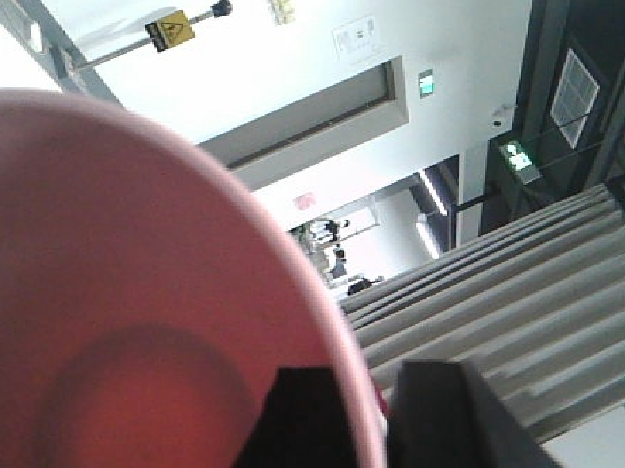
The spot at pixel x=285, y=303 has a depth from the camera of 125 millimeters.
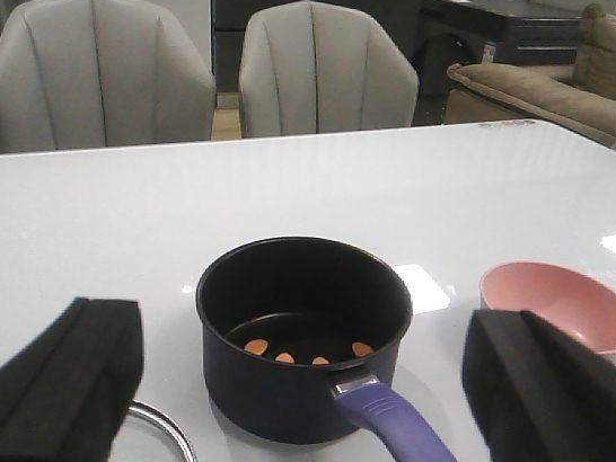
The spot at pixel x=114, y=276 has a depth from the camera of 585 millimeters.
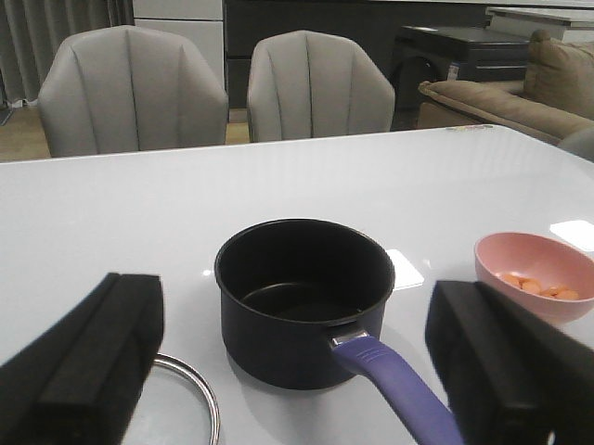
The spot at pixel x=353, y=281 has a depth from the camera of 488 millimeters.
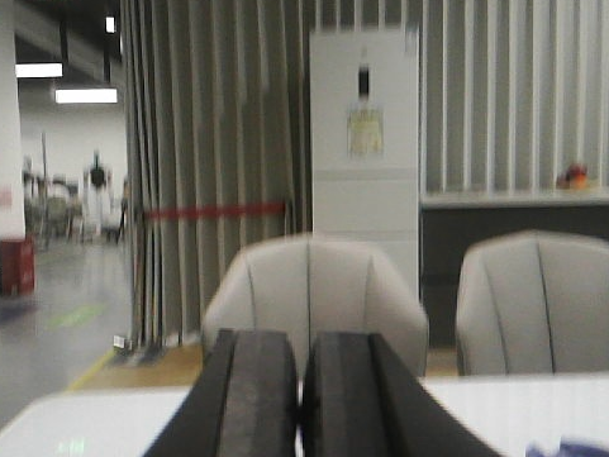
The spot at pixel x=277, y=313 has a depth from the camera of 1363 millimeters.
